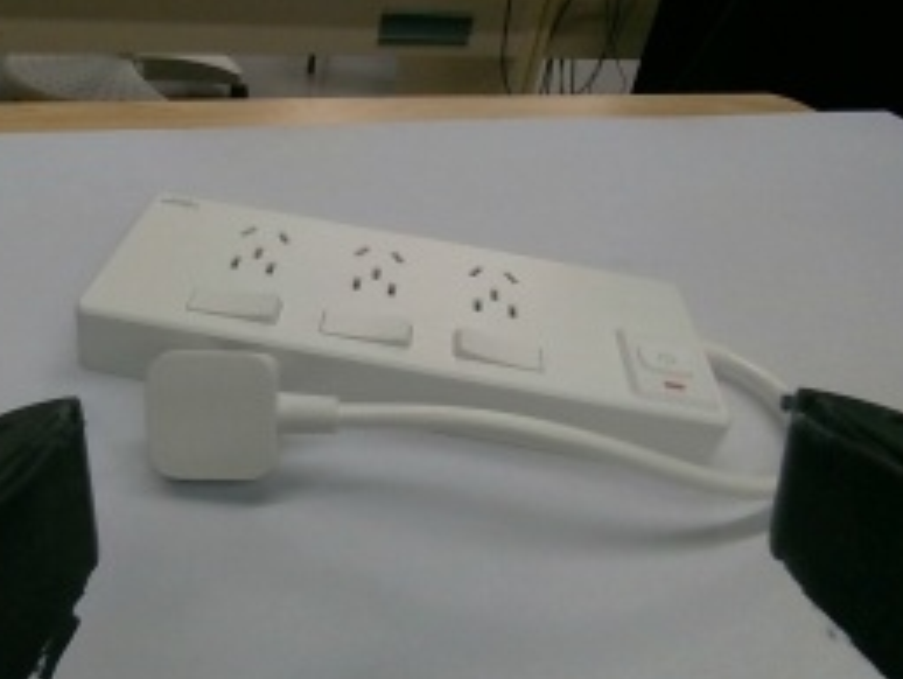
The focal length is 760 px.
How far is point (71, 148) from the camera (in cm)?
38.0
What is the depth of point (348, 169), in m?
0.40
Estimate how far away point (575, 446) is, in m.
0.21
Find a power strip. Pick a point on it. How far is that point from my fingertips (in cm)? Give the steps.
Where the fingertips would meet: at (418, 432), depth ≈ 11.4 cm
Power strip: at (397, 320), depth ≈ 25.5 cm
Ahead = object depth - fingertip depth = 25.5 - 11.4 = 14.1 cm
Right of the fingertips ≈ 0.5 cm
Down from the fingertips ≈ -2.8 cm
Distance = sqrt(ahead^2 + right^2 + down^2) = sqrt(14.1^2 + 0.5^2 + (-2.8)^2) = 14.4 cm
